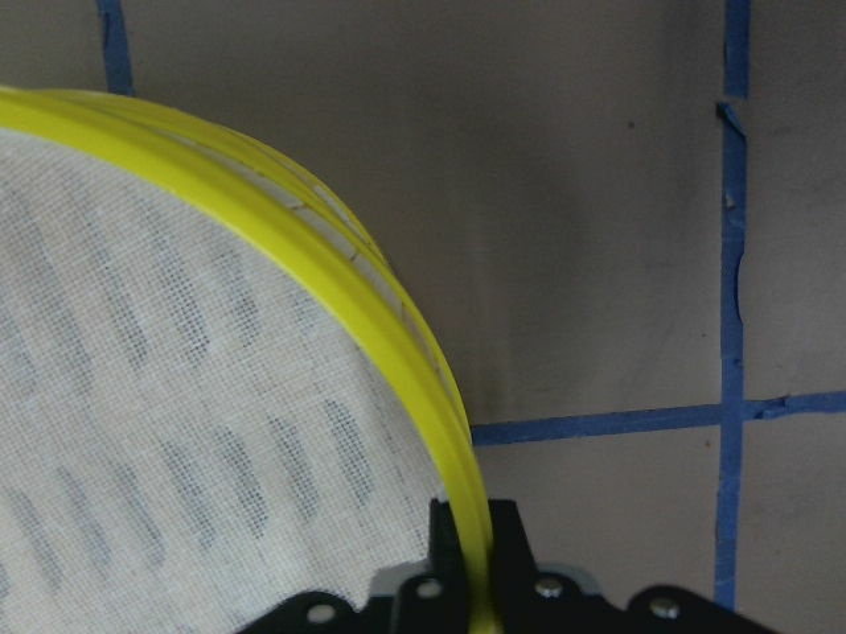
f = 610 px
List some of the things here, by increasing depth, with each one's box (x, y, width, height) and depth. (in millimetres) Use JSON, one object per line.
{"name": "blue tape", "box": [96, 0, 39, 96], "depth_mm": 231}
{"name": "blue tape", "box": [724, 0, 27, 98], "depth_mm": 238}
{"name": "blue tape", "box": [472, 405, 250, 41], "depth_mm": 267}
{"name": "blue tape", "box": [746, 391, 100, 29], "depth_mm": 269}
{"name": "blue tape", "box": [714, 416, 29, 193], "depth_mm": 271}

